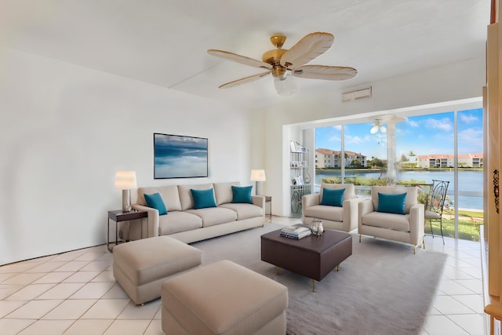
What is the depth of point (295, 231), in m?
2.982
